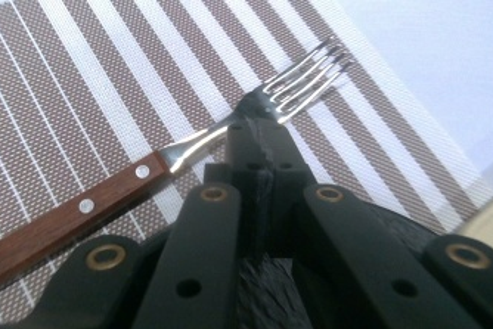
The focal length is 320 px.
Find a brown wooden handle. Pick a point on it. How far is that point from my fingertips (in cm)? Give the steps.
Where the fingertips would meet: pixel (246, 163), depth ≈ 10.8 cm
Brown wooden handle: pixel (11, 254), depth ≈ 12.3 cm
Forward = object depth - fingertip depth = 12.3 - 10.8 = 1.5 cm
Right of the fingertips ≈ -9.0 cm
Down from the fingertips ≈ 3.4 cm
Distance = √(forward² + right² + down²) = √(1.5² + (-9.0)² + 3.4²) = 9.7 cm
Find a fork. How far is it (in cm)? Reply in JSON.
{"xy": [285, 95], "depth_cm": 16.7}
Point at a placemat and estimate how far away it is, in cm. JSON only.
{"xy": [65, 84], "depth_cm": 15.5}
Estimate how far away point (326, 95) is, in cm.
17.1
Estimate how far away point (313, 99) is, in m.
0.169
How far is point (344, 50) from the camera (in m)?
0.180
